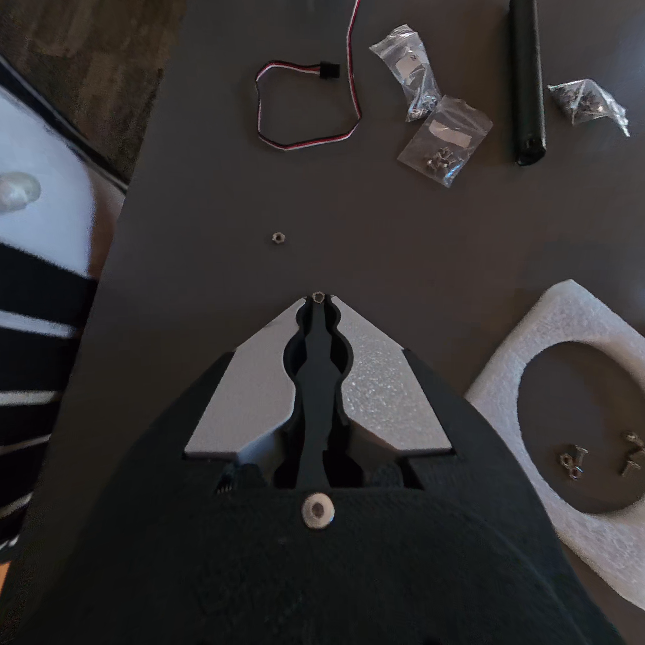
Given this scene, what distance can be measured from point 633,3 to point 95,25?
2448mm

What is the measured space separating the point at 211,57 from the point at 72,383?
23.2cm

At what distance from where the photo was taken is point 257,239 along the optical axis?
0.166 metres

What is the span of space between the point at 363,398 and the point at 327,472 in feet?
0.280

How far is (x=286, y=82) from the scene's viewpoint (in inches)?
7.57

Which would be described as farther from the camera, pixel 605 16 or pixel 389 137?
pixel 605 16

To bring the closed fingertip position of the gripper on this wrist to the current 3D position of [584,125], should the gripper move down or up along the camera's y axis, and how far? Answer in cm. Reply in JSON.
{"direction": "up", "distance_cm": 13.4}

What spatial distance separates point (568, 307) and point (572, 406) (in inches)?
2.27

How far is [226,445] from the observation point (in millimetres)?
66

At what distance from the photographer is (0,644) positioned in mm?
116

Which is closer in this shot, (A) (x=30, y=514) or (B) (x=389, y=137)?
(A) (x=30, y=514)

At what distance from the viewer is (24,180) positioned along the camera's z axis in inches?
4.50

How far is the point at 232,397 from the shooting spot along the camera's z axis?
0.078 meters

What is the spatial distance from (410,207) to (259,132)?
0.111 meters

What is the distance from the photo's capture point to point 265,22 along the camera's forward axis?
0.202 m

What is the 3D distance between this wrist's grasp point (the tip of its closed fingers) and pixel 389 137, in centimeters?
13.0

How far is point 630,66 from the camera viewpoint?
219 millimetres

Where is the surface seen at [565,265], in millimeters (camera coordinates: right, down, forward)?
(158, -37, 176)

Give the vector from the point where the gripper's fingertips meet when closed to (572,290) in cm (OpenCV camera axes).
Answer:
(14.6, -0.5, 0.3)

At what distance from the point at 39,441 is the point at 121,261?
100 millimetres

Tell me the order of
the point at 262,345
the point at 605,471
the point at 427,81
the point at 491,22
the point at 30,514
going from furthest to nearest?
the point at 491,22, the point at 427,81, the point at 605,471, the point at 30,514, the point at 262,345

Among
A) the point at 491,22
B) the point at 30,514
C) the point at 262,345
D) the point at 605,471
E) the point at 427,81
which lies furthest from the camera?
the point at 491,22

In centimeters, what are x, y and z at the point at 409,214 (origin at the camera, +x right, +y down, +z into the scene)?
(5.7, -7.0, 17.7)

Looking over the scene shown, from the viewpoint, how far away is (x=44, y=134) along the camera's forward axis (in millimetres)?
127

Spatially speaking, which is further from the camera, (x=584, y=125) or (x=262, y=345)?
(x=584, y=125)

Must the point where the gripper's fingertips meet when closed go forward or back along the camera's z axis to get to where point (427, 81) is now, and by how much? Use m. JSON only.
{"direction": "forward", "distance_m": 0.031}

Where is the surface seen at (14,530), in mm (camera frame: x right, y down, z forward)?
(-160, 108, 141)
